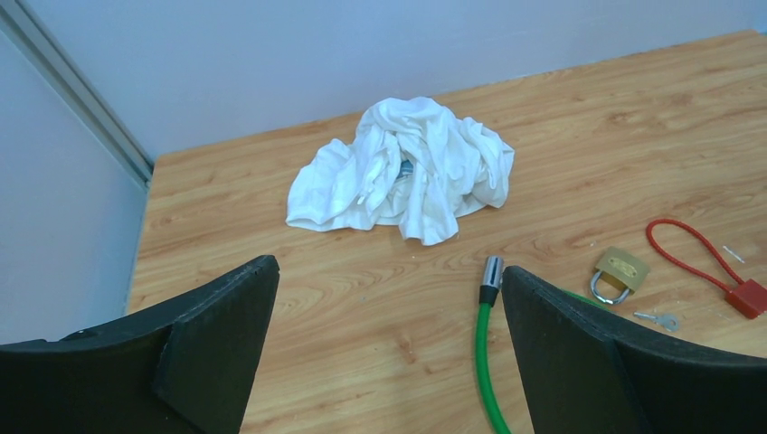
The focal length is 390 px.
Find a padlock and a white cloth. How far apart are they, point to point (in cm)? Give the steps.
Padlock: pixel (621, 268), depth ≈ 43.8 cm
White cloth: pixel (358, 190), depth ≈ 49.6 cm
Difference in the image plane ≈ 31.5 cm
Depth difference = 49.6 - 43.8 = 5.8 cm
Straight-line distance = √(difference in the image plane² + depth difference²) = √(31.5² + 5.8²) = 32.0 cm
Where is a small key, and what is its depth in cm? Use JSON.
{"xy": [667, 320], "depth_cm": 41.5}
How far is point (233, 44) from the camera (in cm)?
54.1
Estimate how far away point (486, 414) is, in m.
0.376
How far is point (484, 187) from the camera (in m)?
0.485
